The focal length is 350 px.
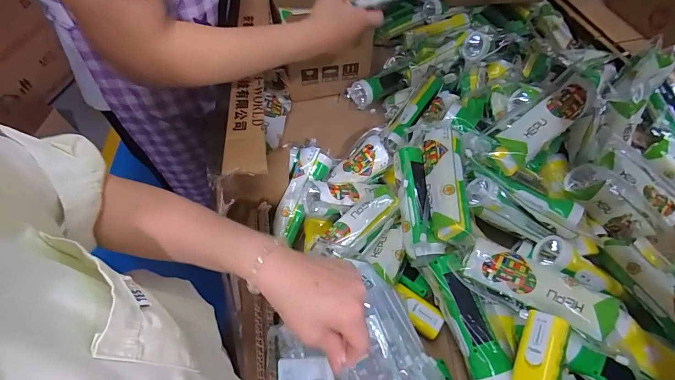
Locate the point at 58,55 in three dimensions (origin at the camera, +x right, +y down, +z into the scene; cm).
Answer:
(-126.4, -61.0, 160.3)

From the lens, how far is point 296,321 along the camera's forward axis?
294 millimetres

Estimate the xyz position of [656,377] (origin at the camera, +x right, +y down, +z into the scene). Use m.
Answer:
(0.375, 0.221, 0.415)

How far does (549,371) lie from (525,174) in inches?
10.86

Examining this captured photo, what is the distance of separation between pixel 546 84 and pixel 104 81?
671 mm

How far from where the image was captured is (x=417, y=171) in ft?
1.75

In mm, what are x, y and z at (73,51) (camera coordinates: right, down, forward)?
(-374, -197, 502)

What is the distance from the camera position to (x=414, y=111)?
0.66m

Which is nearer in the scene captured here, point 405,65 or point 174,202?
point 174,202

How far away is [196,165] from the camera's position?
67.4cm

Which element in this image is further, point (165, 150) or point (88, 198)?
point (165, 150)

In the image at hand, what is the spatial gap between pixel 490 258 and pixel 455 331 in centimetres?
10.5

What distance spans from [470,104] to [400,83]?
18.5 centimetres

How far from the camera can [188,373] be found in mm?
245

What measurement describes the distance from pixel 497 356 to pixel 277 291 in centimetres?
30.0

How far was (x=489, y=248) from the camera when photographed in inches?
18.39

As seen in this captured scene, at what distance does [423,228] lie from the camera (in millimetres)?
491

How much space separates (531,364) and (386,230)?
23.6 centimetres

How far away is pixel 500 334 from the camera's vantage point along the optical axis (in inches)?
18.69

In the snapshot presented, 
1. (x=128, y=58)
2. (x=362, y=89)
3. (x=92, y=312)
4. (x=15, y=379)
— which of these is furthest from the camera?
(x=362, y=89)

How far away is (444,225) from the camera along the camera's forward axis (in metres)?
0.47

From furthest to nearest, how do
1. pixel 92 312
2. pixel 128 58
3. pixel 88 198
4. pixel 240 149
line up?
pixel 240 149, pixel 128 58, pixel 88 198, pixel 92 312

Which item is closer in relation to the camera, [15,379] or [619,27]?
[15,379]
